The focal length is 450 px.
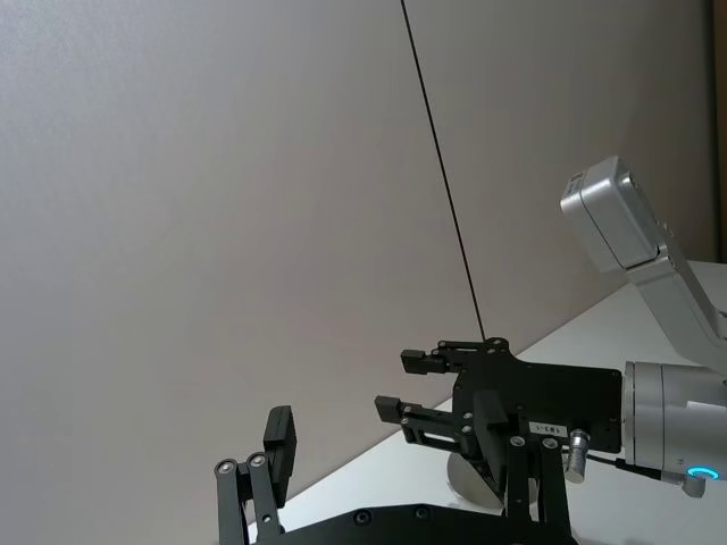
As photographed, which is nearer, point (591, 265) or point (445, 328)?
point (445, 328)

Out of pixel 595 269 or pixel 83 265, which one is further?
pixel 595 269

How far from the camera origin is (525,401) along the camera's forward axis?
0.266 meters

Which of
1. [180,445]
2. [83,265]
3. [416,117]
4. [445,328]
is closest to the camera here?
[83,265]

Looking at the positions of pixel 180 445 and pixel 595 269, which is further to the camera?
pixel 595 269

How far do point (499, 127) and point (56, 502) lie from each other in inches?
24.77

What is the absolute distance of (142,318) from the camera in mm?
415

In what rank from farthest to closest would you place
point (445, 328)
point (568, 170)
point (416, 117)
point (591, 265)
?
point (591, 265) > point (568, 170) > point (445, 328) > point (416, 117)

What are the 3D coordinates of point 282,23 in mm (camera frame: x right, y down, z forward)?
(-83, -243, 445)

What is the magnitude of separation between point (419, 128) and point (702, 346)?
0.396 metres

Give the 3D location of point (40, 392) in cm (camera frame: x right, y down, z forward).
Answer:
(-28.0, 10.9, 38.2)

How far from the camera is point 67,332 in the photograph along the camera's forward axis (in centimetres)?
38.7

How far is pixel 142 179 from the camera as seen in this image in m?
0.403

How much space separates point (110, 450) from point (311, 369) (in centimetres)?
20.7

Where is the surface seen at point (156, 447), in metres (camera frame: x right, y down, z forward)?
(-0.204, 0.178, 0.433)

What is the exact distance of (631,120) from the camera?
0.700 metres

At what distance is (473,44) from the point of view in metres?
0.551

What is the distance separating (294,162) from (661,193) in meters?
0.656

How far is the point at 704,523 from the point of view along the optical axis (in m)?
0.362

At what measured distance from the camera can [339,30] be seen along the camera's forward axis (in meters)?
0.473

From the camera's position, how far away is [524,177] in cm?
61.9

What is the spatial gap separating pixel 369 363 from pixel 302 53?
353mm

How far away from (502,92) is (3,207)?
55.1 cm
